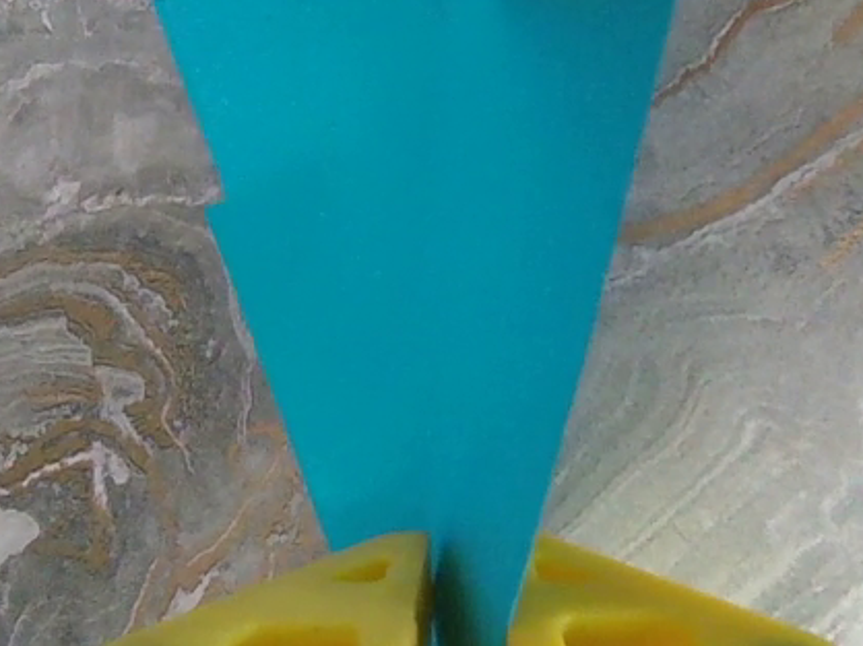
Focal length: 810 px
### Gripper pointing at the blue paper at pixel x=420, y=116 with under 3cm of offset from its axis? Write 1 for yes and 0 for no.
0

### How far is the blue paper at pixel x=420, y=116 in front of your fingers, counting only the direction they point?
4cm or so.

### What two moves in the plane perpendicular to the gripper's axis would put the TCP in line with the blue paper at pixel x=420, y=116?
The gripper should go 1cm to the left and 4cm up.

